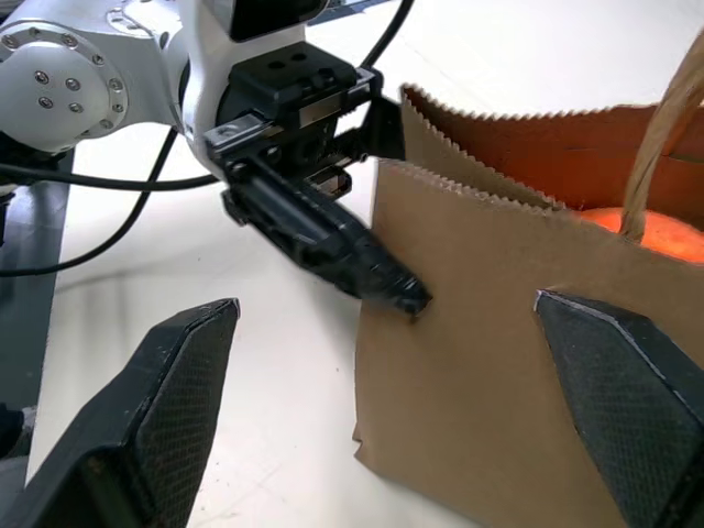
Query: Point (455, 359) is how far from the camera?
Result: The depth is 125 mm.
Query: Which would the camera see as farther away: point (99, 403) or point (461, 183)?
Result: point (461, 183)
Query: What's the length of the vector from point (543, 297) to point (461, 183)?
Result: About 45 mm, straight-line.
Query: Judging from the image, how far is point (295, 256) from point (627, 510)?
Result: About 98 mm, straight-line.
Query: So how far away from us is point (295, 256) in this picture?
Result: The depth is 133 mm.
